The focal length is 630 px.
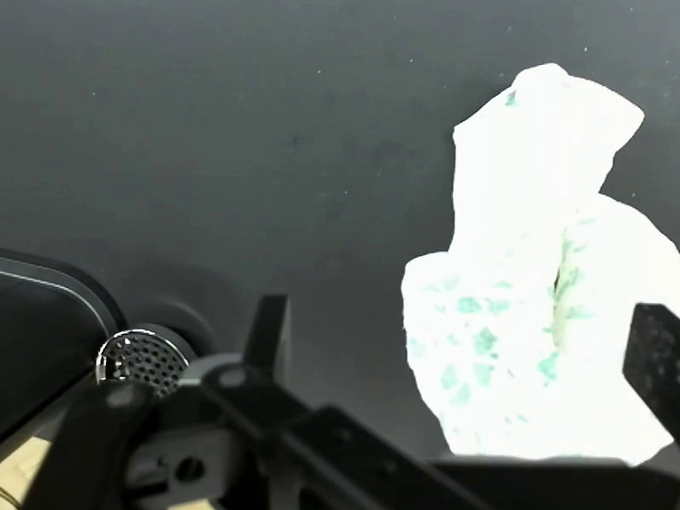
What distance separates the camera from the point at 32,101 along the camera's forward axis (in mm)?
499

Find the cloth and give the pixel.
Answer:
(537,279)

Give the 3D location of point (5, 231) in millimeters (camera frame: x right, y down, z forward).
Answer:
(-288, -20, 543)

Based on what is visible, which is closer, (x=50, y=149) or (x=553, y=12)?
(x=553, y=12)

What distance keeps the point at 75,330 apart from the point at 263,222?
183mm

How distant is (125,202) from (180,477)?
42.7cm

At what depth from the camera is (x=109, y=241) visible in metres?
0.522

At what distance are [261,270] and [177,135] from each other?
0.123m

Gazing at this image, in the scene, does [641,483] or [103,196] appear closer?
[641,483]

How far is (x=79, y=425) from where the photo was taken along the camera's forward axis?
0.101m

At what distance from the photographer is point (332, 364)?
0.510 metres

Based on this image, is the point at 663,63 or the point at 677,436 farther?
the point at 663,63

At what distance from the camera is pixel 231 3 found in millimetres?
441

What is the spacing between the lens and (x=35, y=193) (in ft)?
1.721

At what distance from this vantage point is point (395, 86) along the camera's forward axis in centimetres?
43.3

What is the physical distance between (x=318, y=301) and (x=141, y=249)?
0.504 feet

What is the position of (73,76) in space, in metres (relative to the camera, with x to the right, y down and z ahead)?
(-0.205, -0.138, 0.484)

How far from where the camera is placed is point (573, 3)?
0.394 metres
